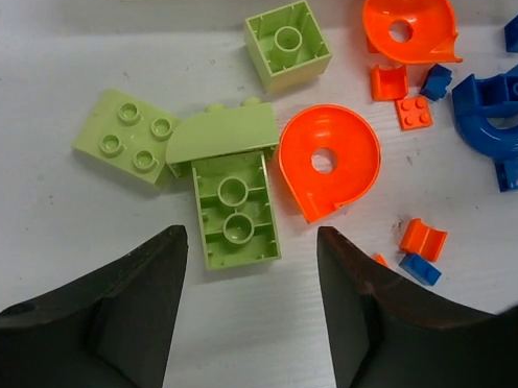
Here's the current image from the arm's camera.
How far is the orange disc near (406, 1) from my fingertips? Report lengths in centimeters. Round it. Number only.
15
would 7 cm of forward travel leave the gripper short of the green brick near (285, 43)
yes
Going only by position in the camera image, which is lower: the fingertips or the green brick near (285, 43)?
the fingertips
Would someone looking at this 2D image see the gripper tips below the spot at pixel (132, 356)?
no
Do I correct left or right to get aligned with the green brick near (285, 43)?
right
